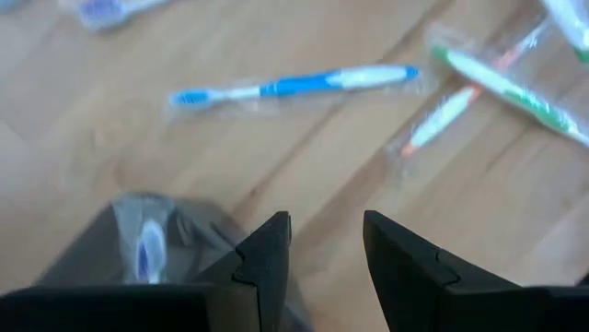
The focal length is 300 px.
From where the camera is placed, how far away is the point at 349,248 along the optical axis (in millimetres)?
225

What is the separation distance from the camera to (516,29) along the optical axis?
226 mm

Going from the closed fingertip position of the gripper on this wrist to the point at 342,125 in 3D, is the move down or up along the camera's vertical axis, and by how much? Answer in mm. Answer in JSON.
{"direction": "up", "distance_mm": 51}

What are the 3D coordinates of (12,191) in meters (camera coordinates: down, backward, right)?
(0.017, -0.220, -0.212)

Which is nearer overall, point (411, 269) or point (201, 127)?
point (411, 269)

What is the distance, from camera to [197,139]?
222 millimetres

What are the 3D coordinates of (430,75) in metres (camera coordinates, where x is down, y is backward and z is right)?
(-0.070, -0.221, 0.099)

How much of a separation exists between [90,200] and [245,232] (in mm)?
118

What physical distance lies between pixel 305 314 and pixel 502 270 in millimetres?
155

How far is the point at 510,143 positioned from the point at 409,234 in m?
0.198

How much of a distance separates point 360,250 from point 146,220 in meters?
0.151

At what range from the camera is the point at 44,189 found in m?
0.220

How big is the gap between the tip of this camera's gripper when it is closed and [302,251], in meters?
0.123

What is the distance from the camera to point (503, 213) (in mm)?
227

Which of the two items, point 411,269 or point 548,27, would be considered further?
point 548,27

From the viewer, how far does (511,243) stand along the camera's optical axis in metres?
0.228

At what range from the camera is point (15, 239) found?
220 millimetres

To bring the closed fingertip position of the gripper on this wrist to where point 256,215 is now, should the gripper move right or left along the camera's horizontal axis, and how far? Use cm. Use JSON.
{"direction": "left", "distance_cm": 4.1}

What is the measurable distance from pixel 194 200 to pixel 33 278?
13.4 cm

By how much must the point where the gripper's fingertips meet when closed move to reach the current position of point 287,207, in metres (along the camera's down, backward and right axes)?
(0.010, -0.115, -0.017)

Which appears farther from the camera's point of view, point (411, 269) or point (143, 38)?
point (143, 38)

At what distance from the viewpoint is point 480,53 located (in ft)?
0.740

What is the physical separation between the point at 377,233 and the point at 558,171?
0.226 metres

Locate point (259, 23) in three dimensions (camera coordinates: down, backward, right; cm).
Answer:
(-10.9, -22.3, -2.8)

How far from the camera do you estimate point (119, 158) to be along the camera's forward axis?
0.221 meters
